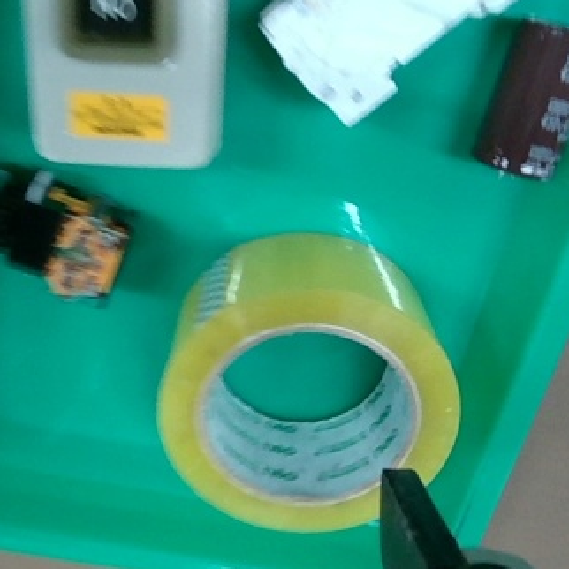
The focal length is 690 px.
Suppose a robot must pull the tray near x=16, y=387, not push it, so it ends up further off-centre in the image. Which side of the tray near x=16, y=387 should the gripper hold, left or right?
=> Left
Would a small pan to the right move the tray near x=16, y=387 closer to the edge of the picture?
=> Yes
